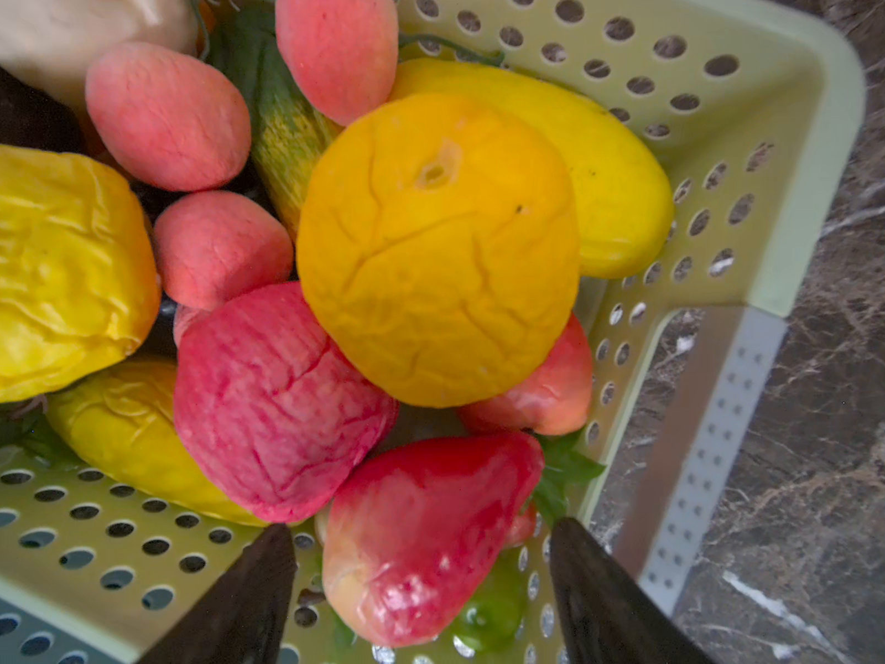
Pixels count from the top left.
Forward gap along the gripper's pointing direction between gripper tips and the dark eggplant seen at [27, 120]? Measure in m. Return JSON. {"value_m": 0.074}
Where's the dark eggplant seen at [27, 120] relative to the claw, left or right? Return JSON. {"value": "left"}
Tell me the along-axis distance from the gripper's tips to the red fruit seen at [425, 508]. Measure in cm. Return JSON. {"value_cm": 0.8}
